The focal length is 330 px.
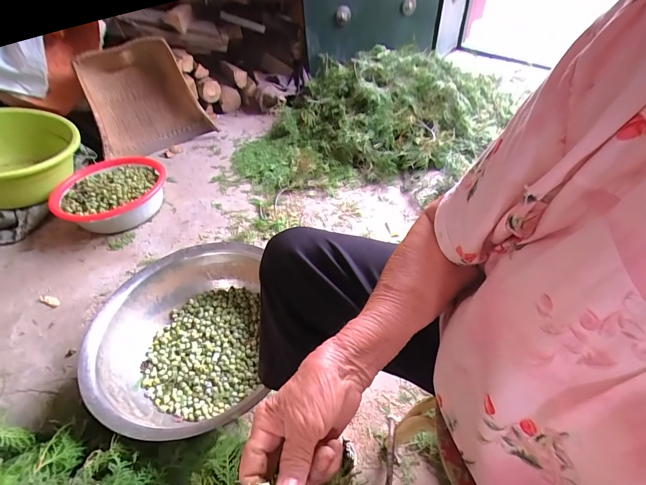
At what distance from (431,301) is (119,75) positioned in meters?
1.506

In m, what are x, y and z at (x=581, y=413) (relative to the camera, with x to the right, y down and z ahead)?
(0.160, 0.106, 0.207)

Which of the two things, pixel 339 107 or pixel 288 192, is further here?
pixel 339 107

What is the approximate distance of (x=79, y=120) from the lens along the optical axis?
1344mm

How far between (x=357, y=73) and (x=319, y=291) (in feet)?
4.278

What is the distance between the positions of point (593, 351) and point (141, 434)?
0.639m

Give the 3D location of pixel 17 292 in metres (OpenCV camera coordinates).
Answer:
(-0.866, 0.141, 0.947)

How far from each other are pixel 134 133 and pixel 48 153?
30.9 centimetres

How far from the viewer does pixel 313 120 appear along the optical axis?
57.16 inches

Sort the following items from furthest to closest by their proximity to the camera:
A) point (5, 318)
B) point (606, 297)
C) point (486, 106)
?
point (486, 106) > point (5, 318) > point (606, 297)

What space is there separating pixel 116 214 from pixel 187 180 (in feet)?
1.132

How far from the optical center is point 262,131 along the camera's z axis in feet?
5.170

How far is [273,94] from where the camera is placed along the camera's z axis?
1711 mm

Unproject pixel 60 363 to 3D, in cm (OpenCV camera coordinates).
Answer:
(-62.9, 29.0, 80.1)

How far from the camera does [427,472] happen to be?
611mm

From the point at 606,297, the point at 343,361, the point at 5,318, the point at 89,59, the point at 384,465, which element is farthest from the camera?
the point at 89,59

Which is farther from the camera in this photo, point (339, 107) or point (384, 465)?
point (339, 107)

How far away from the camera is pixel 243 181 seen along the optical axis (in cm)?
129.1

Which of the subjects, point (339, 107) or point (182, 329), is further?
point (339, 107)

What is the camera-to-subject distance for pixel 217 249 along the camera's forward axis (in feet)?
2.824

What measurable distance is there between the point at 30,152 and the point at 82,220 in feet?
1.595

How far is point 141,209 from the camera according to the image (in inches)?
43.75

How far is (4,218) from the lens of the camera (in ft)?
3.664
